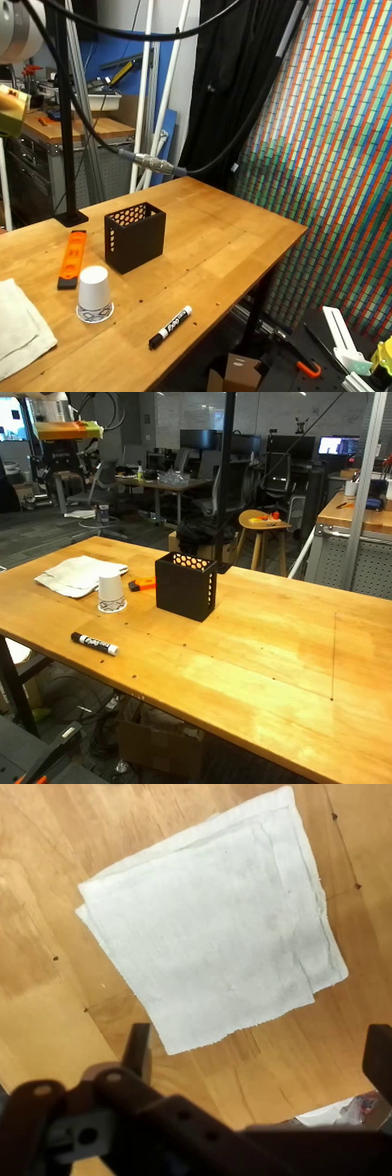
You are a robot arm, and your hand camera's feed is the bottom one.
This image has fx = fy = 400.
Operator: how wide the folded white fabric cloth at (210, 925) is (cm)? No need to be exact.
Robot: The folded white fabric cloth at (210, 925): about 22 cm.
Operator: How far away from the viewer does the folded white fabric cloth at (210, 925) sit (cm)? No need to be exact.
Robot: I'd estimate 40 cm.
